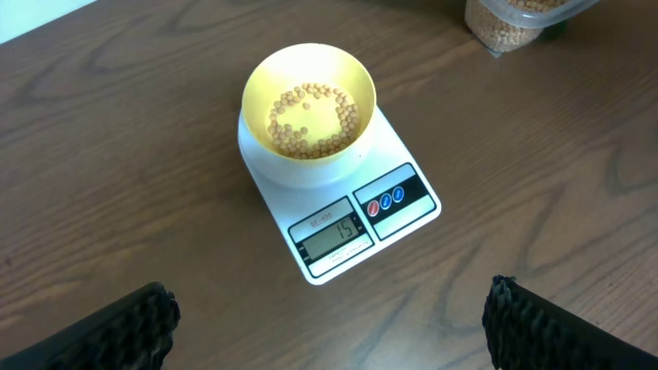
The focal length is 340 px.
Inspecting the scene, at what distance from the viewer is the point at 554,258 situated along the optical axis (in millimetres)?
326

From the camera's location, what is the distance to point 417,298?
0.32 metres

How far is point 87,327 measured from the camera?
67mm

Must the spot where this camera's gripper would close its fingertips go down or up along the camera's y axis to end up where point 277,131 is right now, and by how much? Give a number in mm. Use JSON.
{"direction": "up", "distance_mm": 88}

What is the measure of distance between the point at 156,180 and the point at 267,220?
5.31 inches

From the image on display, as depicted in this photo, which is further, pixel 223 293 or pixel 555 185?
pixel 555 185

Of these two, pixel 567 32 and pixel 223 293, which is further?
pixel 567 32

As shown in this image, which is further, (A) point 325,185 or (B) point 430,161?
(B) point 430,161

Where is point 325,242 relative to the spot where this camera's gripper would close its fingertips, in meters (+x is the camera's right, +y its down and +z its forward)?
(-0.005, 0.021, 0.227)

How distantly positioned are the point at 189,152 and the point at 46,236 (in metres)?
0.17

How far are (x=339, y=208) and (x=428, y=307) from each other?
12.7 centimetres

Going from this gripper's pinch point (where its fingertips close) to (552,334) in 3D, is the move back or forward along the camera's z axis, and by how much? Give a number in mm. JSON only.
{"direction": "back", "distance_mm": 22}

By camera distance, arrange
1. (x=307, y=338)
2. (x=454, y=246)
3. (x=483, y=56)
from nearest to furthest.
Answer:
1. (x=307, y=338)
2. (x=454, y=246)
3. (x=483, y=56)

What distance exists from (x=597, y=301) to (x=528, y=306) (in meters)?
0.32

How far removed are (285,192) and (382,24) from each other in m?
0.26

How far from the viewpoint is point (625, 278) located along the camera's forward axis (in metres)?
0.32

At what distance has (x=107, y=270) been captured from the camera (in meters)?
0.34

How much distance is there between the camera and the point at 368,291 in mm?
323

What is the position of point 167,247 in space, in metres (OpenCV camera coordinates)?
(-0.170, 0.064, 0.344)

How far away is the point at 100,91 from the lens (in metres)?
0.41

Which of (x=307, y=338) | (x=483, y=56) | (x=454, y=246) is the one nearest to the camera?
(x=307, y=338)

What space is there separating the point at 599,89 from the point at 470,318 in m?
0.31

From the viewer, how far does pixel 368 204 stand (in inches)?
13.01

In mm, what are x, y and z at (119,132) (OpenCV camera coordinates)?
(-249, -62, 388)

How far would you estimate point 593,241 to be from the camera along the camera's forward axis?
0.33 meters

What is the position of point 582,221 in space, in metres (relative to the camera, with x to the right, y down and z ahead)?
(0.255, 0.037, 0.337)

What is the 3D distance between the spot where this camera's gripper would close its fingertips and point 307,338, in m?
0.24
